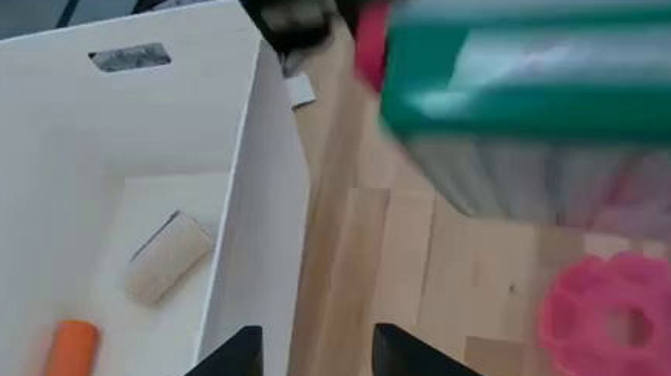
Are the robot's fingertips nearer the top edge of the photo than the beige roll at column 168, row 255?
No

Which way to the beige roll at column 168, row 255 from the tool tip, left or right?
Left

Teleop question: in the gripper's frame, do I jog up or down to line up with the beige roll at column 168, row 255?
Down

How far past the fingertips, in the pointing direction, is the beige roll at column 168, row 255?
0.409m

